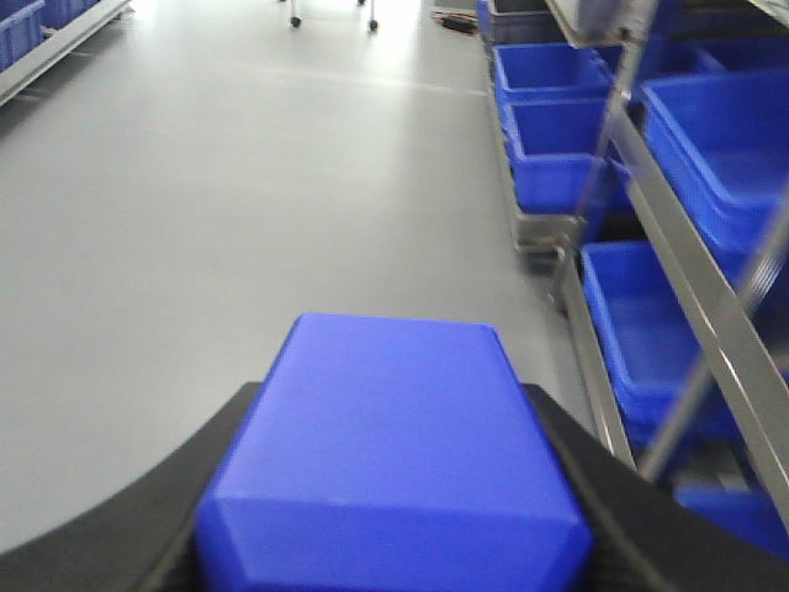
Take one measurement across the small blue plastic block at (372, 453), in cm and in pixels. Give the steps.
Real size ~ 4.7 cm
Opposite edges: (227, 453), (551, 453)
Size in the image = 551 - 227 = 324 px
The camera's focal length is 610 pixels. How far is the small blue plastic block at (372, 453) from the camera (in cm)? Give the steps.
Depth = focal length * real size / size in the image = 610 * 4.7 / 324 = 8.8 cm
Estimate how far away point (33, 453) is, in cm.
123.4
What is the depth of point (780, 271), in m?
0.765
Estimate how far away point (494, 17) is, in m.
2.270
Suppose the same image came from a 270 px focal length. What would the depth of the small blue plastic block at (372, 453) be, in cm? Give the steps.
Depth = focal length * real size / size in the image = 270 * 4.7 / 324 = 3.9 cm
